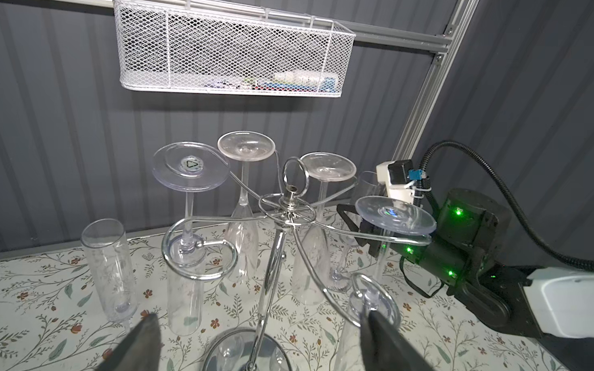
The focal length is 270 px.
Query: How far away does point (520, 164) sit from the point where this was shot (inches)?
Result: roughly 26.7 in
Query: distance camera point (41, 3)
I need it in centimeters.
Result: roughly 34.8 cm
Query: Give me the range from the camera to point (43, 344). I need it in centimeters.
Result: roughly 39.0 cm
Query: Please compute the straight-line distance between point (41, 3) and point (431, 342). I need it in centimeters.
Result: roughly 85.8 cm
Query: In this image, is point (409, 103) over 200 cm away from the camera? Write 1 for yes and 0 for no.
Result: 0
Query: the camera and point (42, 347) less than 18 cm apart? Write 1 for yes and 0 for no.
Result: 0
